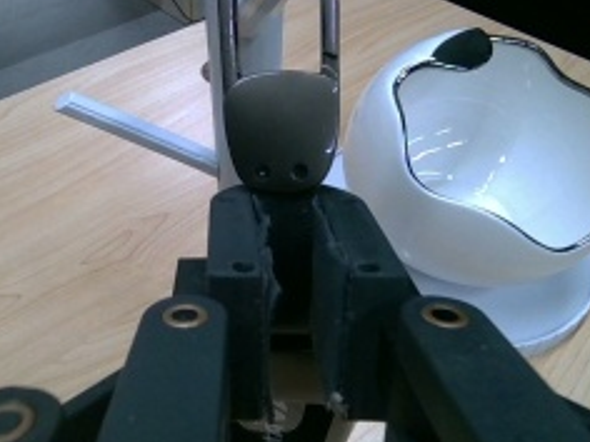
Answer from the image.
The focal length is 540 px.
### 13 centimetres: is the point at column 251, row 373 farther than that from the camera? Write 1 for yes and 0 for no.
0

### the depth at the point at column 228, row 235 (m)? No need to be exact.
0.09 metres

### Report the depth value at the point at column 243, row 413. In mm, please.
83 millimetres

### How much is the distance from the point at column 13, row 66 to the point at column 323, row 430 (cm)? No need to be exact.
169 centimetres

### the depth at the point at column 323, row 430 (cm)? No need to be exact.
11 centimetres

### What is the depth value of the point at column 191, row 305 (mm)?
74 millimetres

